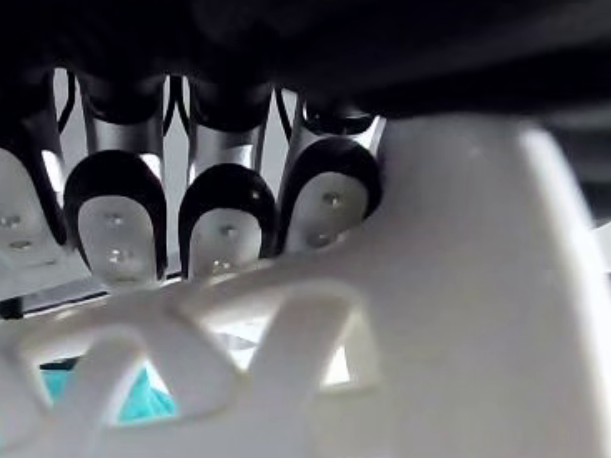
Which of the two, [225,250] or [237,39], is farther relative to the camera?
[225,250]

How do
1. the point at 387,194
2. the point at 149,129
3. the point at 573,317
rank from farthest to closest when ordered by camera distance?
1. the point at 149,129
2. the point at 387,194
3. the point at 573,317

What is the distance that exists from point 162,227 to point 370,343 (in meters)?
0.058

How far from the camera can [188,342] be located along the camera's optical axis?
71 mm

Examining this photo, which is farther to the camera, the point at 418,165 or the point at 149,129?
the point at 149,129

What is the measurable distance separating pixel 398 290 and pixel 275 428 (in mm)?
24

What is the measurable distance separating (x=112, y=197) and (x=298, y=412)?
0.056 meters

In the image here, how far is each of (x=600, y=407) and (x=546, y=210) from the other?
1.01 inches

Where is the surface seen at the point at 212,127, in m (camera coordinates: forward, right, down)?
(0.097, -0.018, -0.019)

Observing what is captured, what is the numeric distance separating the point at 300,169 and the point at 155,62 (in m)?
0.028

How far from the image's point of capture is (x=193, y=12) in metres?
0.067

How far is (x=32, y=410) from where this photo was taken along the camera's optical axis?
70 mm

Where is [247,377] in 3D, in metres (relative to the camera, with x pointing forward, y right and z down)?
(0.066, -0.008, 0.020)

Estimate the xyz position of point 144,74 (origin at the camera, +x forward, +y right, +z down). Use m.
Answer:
(0.079, -0.025, -0.023)

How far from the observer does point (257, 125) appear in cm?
9.9

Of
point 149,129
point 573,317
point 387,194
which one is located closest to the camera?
point 573,317

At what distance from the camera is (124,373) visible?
0.071m

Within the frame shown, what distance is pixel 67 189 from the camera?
95 millimetres

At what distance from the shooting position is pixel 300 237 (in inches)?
3.74

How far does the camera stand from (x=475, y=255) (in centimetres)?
6.6

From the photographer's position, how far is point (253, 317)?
0.073m

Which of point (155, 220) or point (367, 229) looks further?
point (155, 220)
